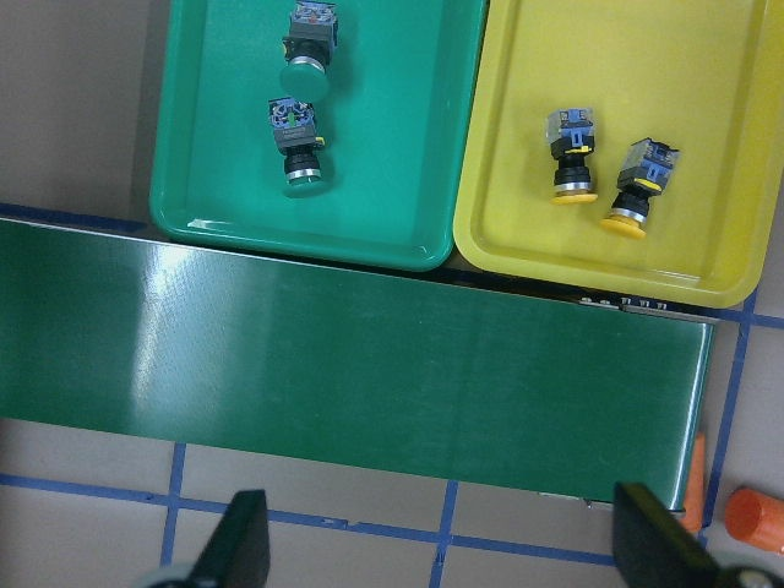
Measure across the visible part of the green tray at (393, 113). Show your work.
Actual size ≈ 25.1 cm
Edge pixels: (161, 103), (465, 137)
Size in the image = sqrt((465 - 161)^2 + (137 - 103)^2) = 306 px
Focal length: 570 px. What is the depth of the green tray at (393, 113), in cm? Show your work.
Depth = focal length * actual size / size in the image = 570 * 25.1 / 306 = 46.8 cm
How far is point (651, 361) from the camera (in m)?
0.442
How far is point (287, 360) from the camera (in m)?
0.437
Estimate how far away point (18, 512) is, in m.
0.514
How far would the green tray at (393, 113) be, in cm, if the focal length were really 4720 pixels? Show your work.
Depth = focal length * actual size / size in the image = 4720 * 25.1 / 306 = 387.2 cm
